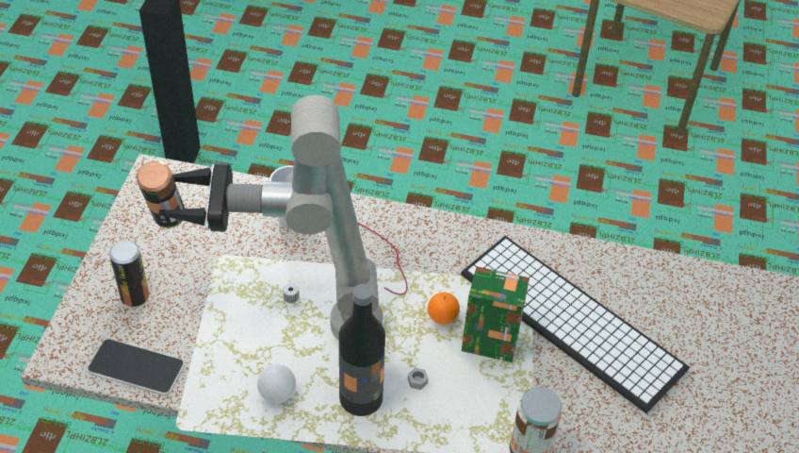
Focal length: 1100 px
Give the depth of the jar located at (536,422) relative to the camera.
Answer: 1.74 m from the camera.
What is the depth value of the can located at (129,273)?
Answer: It's 1.96 m away.
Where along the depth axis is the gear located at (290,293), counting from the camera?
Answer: 2.04 m from the camera.
